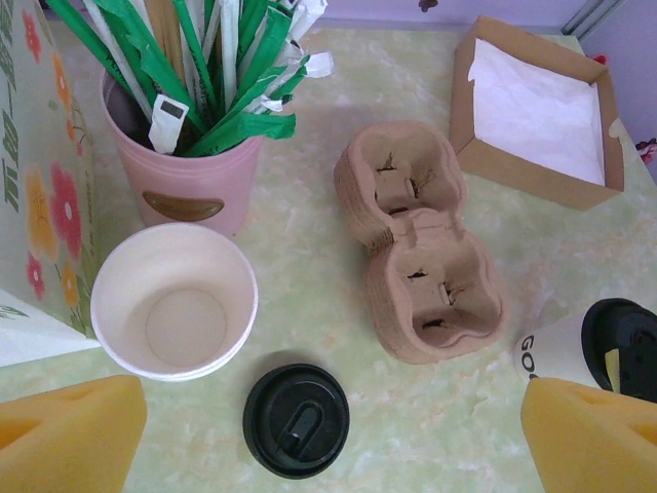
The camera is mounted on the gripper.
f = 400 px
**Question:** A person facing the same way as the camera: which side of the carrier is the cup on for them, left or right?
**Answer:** Right.

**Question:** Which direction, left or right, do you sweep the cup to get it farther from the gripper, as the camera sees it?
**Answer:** Right.

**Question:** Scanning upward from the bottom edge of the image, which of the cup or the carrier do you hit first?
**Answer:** The cup.

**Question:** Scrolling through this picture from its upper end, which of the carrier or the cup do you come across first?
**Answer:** The carrier.

